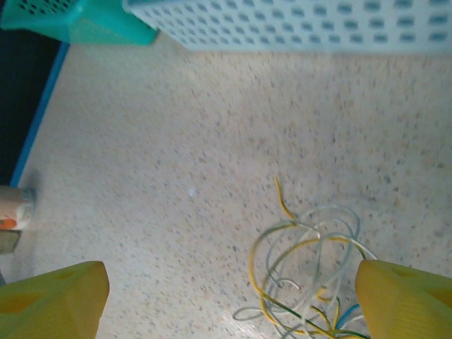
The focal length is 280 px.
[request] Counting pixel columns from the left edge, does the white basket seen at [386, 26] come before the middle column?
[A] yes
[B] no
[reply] B
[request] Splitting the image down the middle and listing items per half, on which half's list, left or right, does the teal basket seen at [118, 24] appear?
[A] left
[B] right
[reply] A
